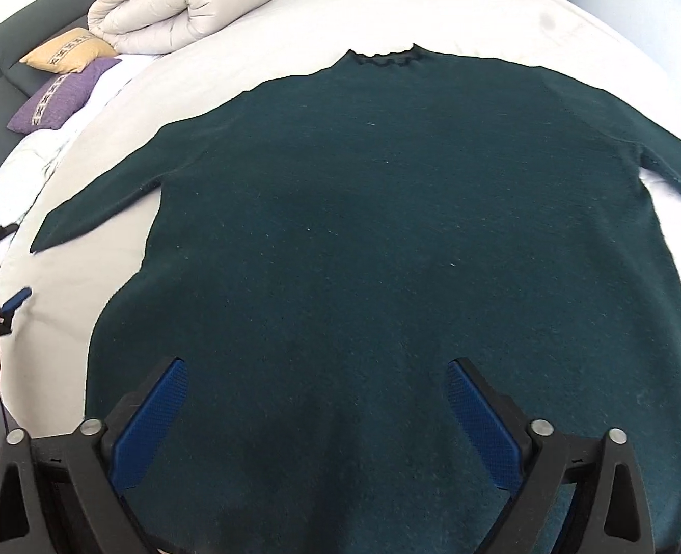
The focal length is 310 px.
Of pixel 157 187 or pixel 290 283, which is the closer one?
pixel 290 283

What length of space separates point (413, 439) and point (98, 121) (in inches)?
44.05

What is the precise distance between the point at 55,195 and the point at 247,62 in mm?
556

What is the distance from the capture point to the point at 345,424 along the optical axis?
18.8cm

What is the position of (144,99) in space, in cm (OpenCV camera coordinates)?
(-50.2, -46.6, 61.1)

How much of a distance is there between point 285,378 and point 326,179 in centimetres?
18.8

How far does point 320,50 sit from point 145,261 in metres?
0.487

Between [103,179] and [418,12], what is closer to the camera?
[103,179]

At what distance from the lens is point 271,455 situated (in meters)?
0.185

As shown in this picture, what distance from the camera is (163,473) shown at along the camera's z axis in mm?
183

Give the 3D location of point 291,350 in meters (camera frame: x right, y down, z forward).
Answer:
(-0.035, 0.053, 0.220)

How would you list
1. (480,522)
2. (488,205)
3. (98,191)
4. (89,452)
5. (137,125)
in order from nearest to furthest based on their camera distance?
1. (89,452)
2. (480,522)
3. (488,205)
4. (98,191)
5. (137,125)

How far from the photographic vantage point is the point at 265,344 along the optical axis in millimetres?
226

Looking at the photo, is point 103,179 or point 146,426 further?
point 103,179

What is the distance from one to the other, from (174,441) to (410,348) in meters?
0.192

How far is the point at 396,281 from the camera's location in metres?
0.231

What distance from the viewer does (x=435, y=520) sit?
145mm

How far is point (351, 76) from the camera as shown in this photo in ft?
1.286

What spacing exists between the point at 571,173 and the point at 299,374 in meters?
0.312

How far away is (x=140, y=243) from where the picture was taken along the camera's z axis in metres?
0.323

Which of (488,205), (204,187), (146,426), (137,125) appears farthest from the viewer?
(137,125)

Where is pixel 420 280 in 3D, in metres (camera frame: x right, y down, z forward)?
(0.059, 0.002, 0.228)

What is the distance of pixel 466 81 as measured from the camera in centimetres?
33.8
